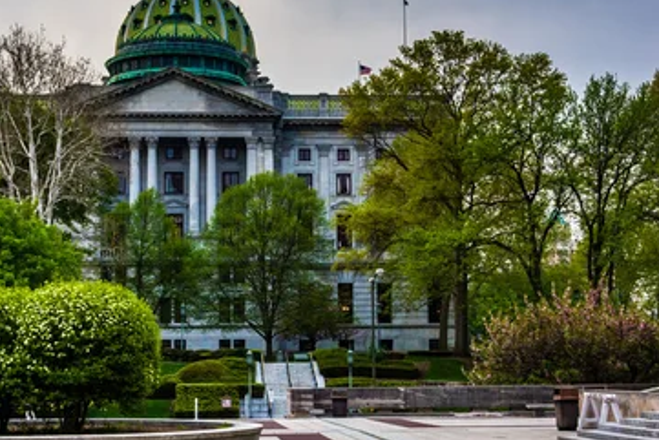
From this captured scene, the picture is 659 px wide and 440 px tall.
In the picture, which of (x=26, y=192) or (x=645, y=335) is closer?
(x=645, y=335)

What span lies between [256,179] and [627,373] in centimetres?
3777

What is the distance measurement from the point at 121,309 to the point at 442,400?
72.7ft

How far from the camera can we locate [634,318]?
41.4m

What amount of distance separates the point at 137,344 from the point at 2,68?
35.2m

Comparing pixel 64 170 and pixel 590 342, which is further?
pixel 64 170

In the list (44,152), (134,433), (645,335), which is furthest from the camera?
(44,152)

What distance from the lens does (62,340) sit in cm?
2042

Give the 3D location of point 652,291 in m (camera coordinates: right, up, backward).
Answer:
(16.16, -3.56, -56.76)

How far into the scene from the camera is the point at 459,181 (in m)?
56.5

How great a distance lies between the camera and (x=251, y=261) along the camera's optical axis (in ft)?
238

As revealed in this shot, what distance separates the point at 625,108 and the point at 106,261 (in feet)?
126

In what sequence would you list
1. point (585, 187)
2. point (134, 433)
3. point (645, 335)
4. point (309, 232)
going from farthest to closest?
1. point (309, 232)
2. point (585, 187)
3. point (645, 335)
4. point (134, 433)

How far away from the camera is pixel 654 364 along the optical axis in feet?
135

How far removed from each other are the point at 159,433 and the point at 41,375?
2.64 meters

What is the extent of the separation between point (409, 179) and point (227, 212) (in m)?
18.5

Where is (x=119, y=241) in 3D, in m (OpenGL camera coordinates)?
(-14.17, -1.48, -74.59)

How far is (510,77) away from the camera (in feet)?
183

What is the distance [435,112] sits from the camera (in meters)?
58.1

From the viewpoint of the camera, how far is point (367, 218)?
194 ft

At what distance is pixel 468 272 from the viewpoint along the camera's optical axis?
187 ft

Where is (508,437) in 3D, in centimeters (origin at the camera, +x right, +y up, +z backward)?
(432, -525, -2728)

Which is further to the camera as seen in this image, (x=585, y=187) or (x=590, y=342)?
(x=585, y=187)
